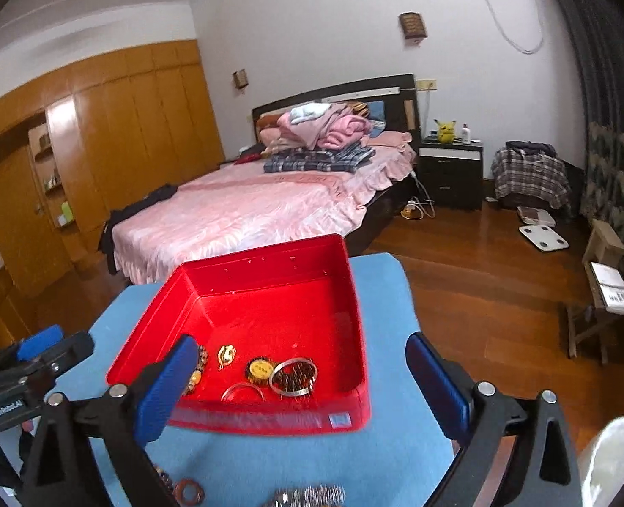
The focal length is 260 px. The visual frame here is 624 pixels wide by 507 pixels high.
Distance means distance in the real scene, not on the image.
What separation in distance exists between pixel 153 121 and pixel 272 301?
334.6 centimetres

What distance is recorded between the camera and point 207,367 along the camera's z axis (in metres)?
0.257

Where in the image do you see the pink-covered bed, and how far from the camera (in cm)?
[250,213], 86.9 cm

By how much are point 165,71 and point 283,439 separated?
3.871m

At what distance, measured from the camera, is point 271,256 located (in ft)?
1.141

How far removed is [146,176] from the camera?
2606 millimetres

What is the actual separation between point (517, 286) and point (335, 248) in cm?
106.2

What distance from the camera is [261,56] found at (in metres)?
2.280

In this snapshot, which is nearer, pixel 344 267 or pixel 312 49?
pixel 344 267

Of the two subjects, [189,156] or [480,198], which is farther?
[189,156]

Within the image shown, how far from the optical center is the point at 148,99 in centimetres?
232.8

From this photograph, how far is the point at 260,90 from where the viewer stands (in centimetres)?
255.5

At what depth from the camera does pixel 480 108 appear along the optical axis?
4.792 feet

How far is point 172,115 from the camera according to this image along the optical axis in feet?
8.775

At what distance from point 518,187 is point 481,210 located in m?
0.348

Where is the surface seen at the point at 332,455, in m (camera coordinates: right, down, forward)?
(0.018, 0.156, 0.157)

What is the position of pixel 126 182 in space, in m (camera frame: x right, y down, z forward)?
(-2.170, -0.864, 2.402)
